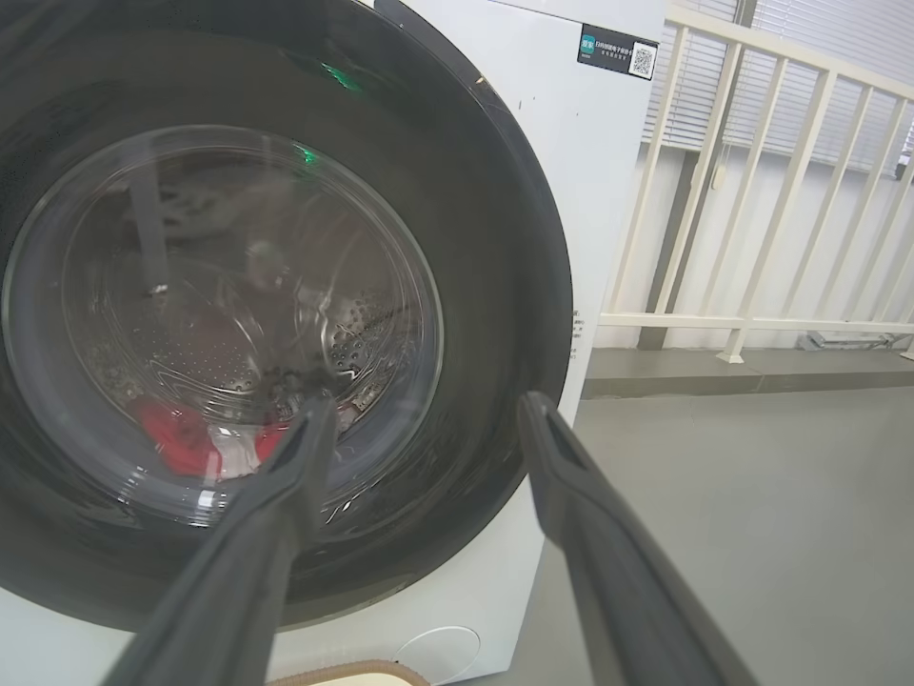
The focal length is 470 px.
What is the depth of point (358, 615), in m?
0.473
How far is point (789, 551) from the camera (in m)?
0.901
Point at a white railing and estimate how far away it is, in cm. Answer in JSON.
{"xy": [885, 284], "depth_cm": 172.9}
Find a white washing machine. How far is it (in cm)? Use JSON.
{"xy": [174, 201], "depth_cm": 30.8}
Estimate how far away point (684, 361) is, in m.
1.669
